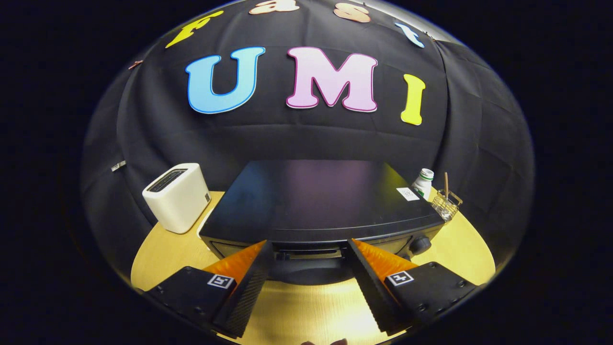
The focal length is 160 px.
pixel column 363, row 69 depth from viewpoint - 45.6 cm
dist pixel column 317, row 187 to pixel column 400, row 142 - 61.7 cm
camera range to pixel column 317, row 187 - 22.9 cm
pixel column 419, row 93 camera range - 50.3 cm
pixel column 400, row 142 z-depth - 63.5 cm
